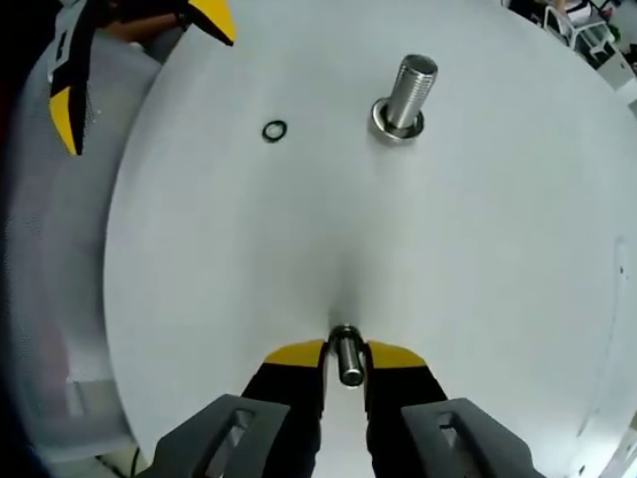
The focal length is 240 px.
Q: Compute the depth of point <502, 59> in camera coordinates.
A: Roughly 16.1cm from the viewpoint.
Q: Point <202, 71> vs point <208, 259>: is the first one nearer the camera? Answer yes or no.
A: no
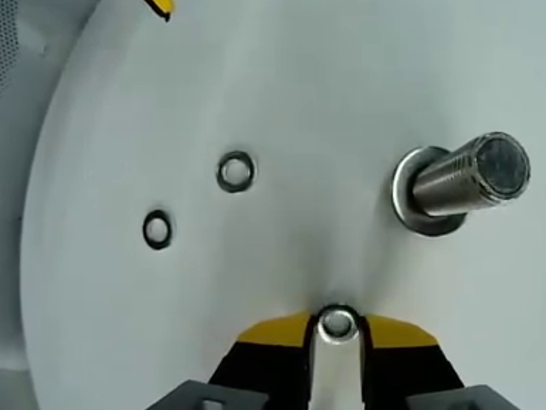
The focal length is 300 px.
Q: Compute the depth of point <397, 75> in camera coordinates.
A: Roughly 12.6cm from the viewpoint.
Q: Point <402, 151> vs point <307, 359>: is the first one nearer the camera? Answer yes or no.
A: no
